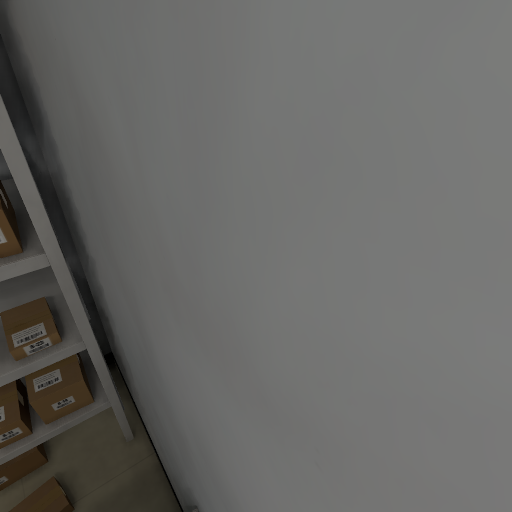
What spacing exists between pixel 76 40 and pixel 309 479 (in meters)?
0.438

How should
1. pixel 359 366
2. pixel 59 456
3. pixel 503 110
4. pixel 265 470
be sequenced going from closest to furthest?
pixel 503 110
pixel 359 366
pixel 265 470
pixel 59 456

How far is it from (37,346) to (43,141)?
697 mm

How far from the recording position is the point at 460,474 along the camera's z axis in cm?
11.9

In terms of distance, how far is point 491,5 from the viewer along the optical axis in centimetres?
7.0

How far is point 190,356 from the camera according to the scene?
400 mm

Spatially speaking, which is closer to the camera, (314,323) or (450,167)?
(450,167)

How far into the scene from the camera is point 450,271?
0.317 feet

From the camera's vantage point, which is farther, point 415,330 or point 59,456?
point 59,456

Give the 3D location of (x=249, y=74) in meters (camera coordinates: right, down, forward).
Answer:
(-0.003, -0.073, 0.140)

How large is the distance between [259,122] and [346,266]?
0.070m

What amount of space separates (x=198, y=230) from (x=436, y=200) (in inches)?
6.94

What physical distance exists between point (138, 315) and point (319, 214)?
0.578m

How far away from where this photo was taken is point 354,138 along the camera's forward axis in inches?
4.26

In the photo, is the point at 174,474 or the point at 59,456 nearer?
the point at 174,474

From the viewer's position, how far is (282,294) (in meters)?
0.178

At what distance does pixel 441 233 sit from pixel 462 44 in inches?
1.76

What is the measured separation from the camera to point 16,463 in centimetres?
164.3

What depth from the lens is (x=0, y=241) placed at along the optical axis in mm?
941

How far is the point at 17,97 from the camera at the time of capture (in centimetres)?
117.4

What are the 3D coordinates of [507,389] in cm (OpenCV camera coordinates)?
(6.9, 3.6, 9.4)

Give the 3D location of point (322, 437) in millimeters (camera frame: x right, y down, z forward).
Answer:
(37, 102, 195)

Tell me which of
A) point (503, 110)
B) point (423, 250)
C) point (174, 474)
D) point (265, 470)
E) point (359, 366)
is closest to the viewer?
point (503, 110)
